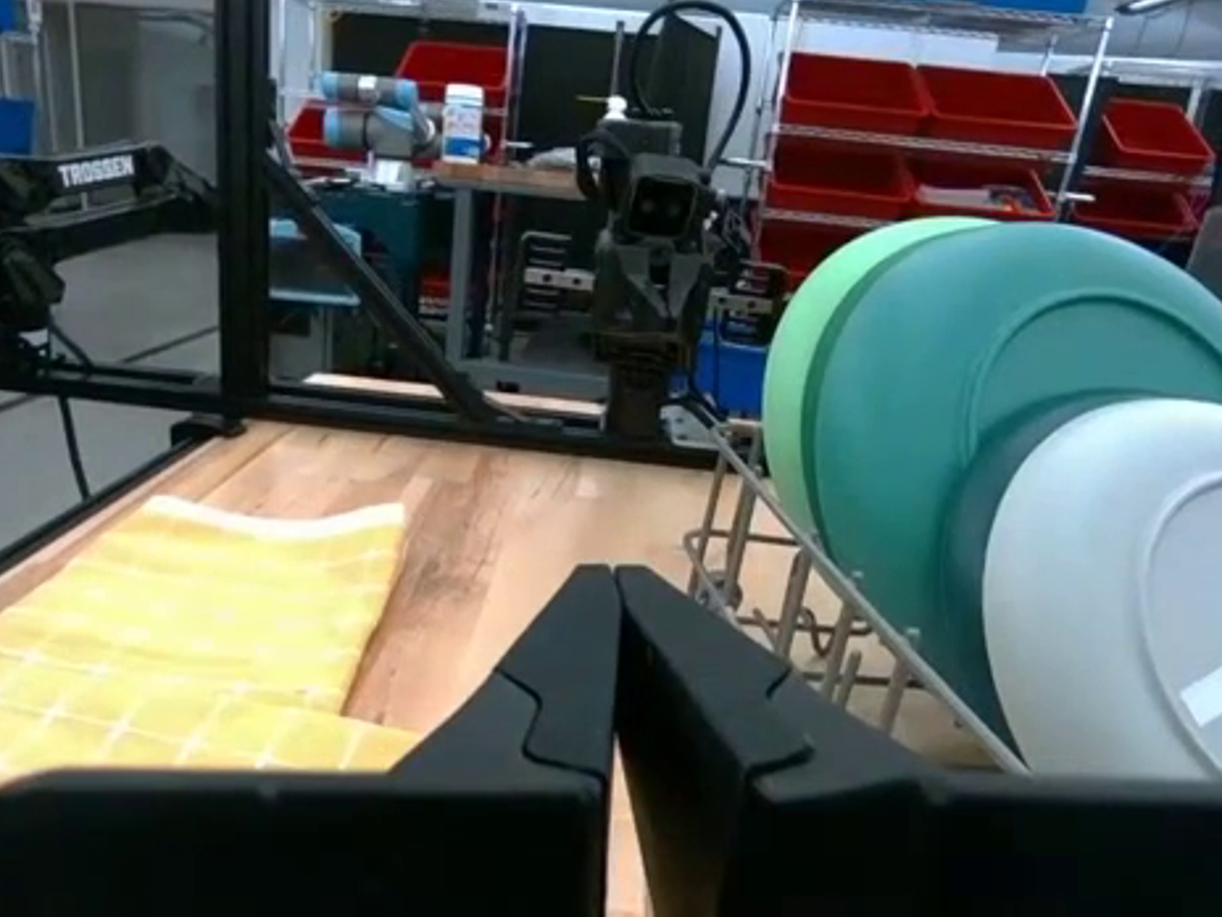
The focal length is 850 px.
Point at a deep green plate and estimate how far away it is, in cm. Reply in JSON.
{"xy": [1023, 314], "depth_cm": 37.6}
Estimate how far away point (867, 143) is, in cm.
340.1
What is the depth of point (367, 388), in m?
0.859
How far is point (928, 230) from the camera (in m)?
0.449
